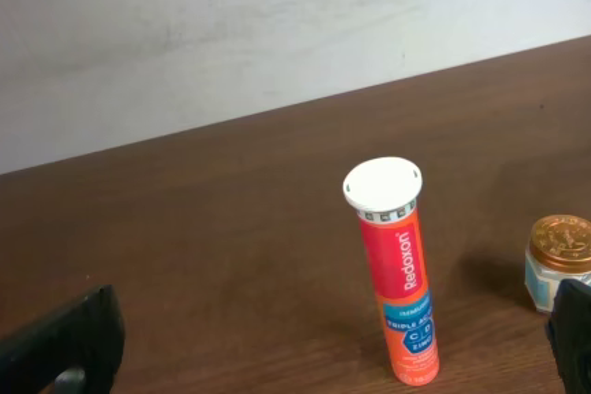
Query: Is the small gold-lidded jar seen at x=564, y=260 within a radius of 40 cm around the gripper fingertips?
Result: yes
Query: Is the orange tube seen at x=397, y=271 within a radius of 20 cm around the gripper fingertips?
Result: yes
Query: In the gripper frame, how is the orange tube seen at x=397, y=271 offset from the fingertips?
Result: 2.5 cm right, 6.2 cm down, 8.0 cm forward
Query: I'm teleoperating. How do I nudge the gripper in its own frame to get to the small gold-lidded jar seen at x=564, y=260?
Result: 12.0 cm right, 8.6 cm down, 11.6 cm forward
